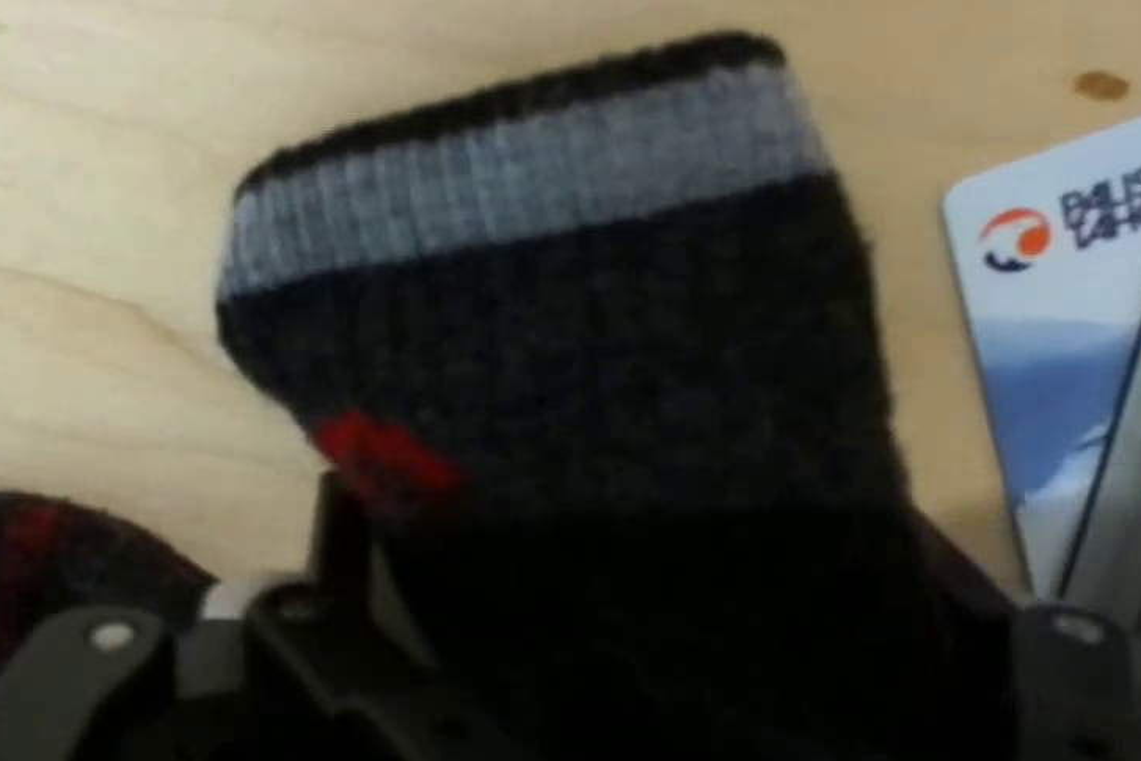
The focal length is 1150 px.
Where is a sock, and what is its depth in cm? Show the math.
Position in the image: (545, 311)
Opposite edges: (367, 504), (887, 398)
Span in the image = √((887 - 367)² + (504 - 398)²) = 531 px
Actual span ≈ 5.7 cm
Distance = focal length · actual span / span in the image = 1150 · 5.7 / 531 = 12.3 cm
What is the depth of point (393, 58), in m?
0.15
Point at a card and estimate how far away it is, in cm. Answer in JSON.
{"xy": [1061, 217], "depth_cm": 15.1}
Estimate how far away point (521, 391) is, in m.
0.12
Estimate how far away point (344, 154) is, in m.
0.13
